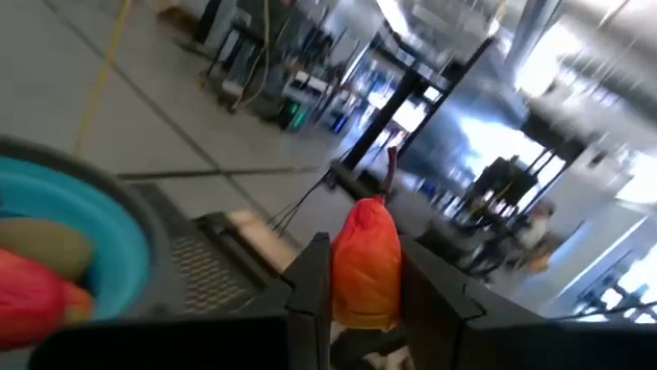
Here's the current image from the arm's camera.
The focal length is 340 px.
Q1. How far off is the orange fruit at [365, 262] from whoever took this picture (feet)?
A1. 0.3ft.

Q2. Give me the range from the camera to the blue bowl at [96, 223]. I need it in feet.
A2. 0.9ft.

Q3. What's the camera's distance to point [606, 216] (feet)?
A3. 12.7ft.

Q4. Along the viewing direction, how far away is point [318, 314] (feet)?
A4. 0.2ft.

